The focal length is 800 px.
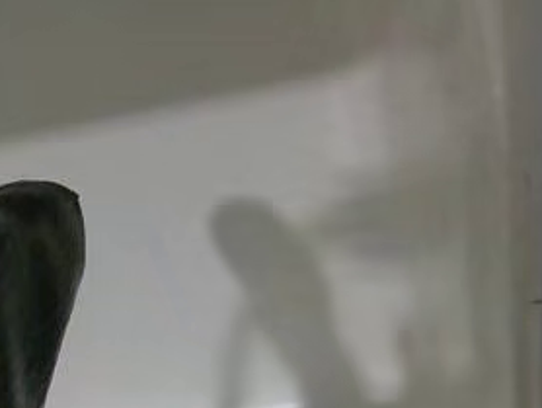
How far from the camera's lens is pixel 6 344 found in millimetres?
73

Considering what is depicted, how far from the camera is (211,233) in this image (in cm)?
16.3

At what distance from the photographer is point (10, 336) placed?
0.241ft

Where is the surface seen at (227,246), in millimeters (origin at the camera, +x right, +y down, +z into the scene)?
(-10, 10, 191)

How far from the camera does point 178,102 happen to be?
0.431 ft

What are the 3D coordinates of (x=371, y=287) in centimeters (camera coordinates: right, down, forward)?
(2.2, 1.8, 17.2)

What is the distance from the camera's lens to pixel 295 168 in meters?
0.146

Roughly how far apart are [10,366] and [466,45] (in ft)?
0.181

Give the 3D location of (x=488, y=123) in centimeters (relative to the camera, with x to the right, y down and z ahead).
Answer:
(2.4, -0.9, 8.6)

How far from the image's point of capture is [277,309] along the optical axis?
7.85 inches

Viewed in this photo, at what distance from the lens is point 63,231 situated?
0.289ft

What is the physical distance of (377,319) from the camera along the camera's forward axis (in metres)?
0.179

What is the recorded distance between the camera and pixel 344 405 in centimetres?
20.1
